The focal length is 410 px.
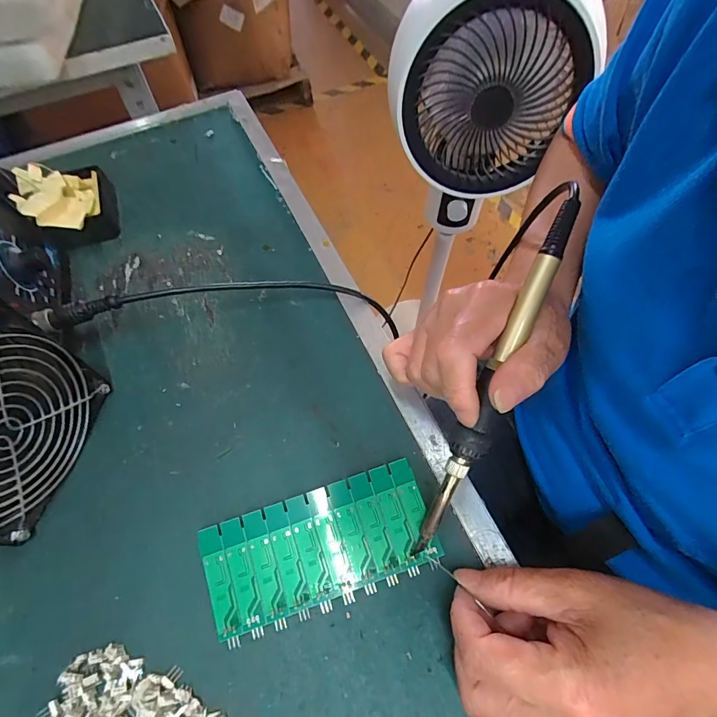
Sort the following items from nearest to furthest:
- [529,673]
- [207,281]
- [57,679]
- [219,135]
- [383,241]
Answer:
[529,673], [57,679], [207,281], [219,135], [383,241]

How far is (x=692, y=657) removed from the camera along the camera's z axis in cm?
16.9

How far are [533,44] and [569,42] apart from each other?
0.036 meters

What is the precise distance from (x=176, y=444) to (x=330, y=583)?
143 millimetres

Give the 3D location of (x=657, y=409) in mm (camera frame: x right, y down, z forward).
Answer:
(165, 29, 228)

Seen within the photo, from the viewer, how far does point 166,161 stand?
0.442 meters

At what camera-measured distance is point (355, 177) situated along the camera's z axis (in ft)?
5.043

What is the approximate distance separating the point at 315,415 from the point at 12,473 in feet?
0.603

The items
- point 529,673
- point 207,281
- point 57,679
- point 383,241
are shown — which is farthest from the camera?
point 383,241

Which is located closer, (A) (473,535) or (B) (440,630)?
(B) (440,630)

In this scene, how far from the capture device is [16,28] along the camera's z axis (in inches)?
17.90

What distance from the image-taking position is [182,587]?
244 millimetres

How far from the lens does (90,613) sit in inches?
9.21

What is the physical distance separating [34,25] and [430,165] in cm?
46.6

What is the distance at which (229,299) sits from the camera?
0.345 meters

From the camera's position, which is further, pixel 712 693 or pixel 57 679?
pixel 57 679

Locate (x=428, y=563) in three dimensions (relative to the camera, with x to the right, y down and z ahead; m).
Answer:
(0.043, 0.126, 0.243)

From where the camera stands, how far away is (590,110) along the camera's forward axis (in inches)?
12.33

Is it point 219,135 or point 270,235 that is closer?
point 270,235

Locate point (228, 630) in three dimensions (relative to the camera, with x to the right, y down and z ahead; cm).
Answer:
(-7.5, 15.7, 22.5)

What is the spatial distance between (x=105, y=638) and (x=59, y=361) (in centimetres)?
16.8

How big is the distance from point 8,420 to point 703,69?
39.7 cm

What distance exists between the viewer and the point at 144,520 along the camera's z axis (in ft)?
0.857
